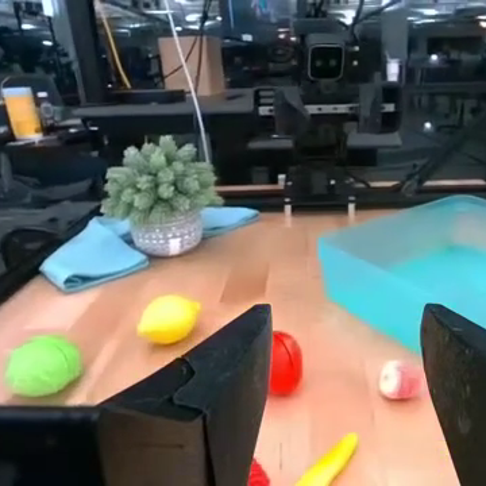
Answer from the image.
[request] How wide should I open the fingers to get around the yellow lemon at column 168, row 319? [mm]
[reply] 44 mm
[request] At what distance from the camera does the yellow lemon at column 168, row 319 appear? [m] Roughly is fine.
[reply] 0.38 m
